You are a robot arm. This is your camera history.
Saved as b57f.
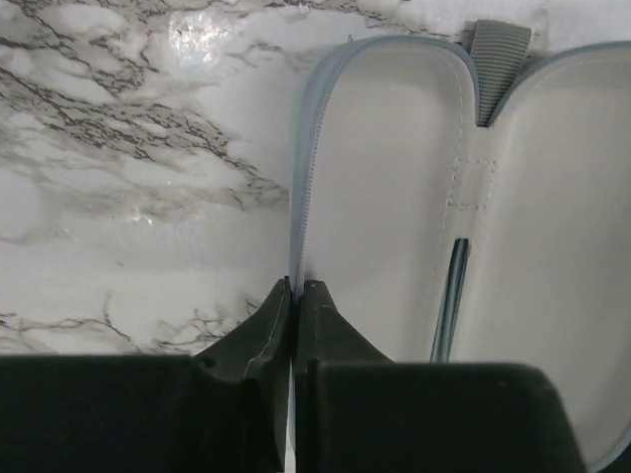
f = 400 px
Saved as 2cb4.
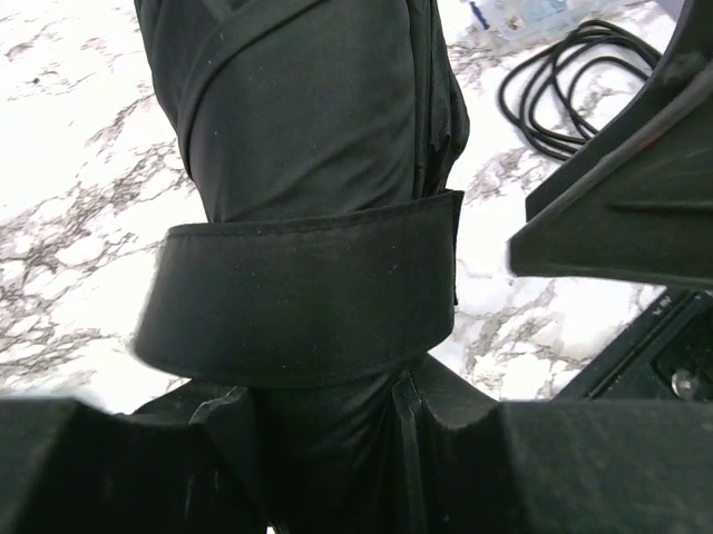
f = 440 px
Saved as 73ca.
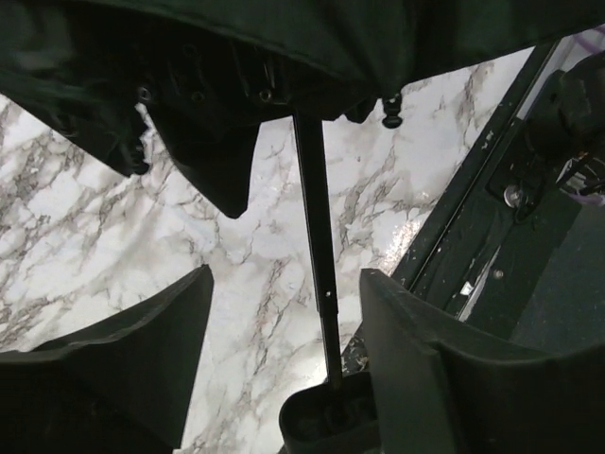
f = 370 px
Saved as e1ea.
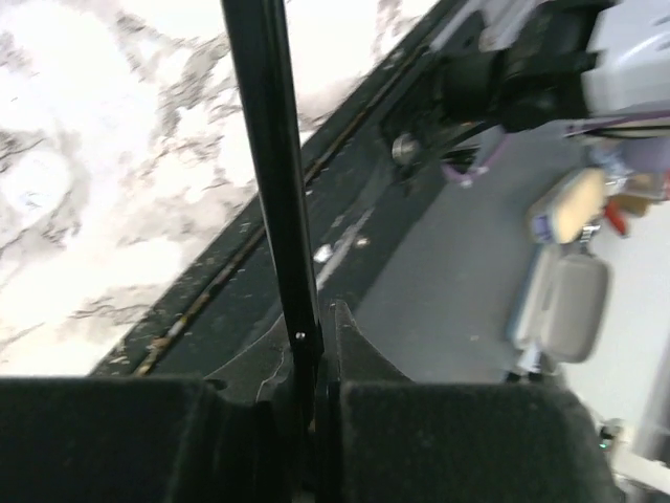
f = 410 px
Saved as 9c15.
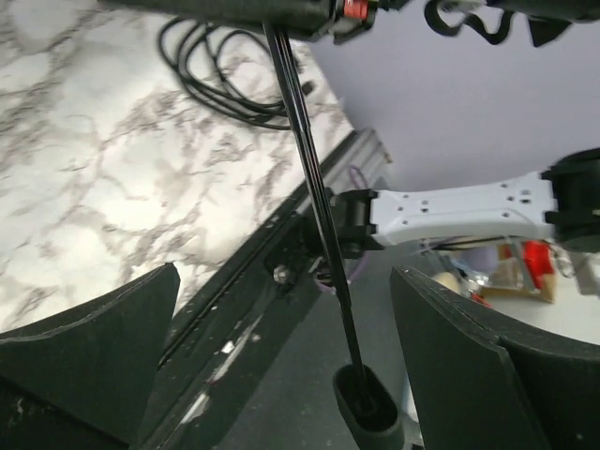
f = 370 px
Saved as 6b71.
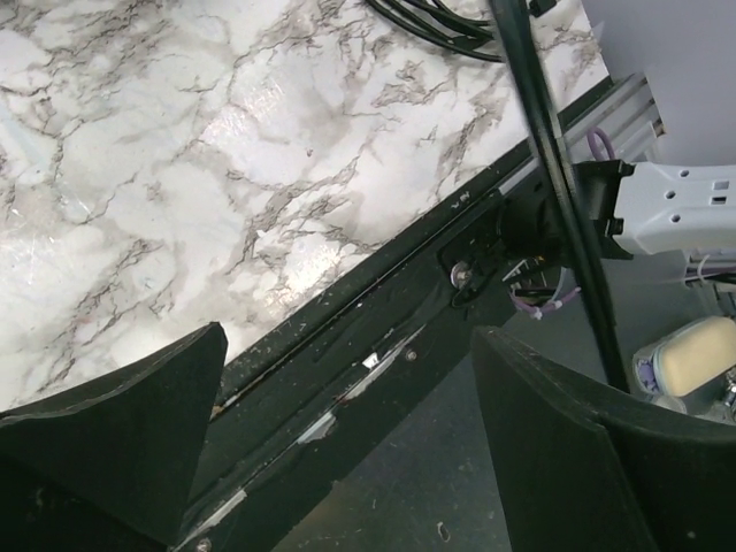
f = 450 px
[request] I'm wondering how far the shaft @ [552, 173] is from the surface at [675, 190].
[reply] 291 mm
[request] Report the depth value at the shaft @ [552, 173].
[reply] 99 mm
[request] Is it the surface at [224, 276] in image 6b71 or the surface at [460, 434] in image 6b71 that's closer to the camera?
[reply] the surface at [224, 276] in image 6b71
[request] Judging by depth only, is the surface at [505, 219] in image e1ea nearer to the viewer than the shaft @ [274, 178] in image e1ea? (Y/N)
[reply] N
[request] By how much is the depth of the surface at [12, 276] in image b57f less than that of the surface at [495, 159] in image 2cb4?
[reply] 292 mm
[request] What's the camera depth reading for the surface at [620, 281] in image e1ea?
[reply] 2131 mm
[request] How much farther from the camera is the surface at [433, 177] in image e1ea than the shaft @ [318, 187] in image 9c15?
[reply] 269 mm
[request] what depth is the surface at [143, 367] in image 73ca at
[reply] 84 mm
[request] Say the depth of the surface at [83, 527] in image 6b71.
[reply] 75 mm
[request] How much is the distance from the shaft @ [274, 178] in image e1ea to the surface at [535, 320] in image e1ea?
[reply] 694 mm
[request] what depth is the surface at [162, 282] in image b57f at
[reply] 177 mm
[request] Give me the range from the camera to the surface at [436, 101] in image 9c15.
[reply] 667 mm
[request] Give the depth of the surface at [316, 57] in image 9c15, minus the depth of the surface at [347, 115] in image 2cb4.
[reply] 630 mm
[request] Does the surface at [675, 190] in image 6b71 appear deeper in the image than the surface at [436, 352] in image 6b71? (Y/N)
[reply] N
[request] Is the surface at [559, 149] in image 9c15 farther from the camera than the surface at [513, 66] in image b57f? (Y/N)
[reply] Y
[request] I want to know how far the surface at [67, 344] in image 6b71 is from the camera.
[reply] 317 mm
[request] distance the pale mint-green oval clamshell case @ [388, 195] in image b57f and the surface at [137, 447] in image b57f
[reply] 145 mm
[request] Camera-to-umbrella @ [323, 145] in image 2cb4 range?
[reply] 79 mm
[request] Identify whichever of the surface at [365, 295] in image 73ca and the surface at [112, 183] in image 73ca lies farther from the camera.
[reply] the surface at [112, 183] in image 73ca
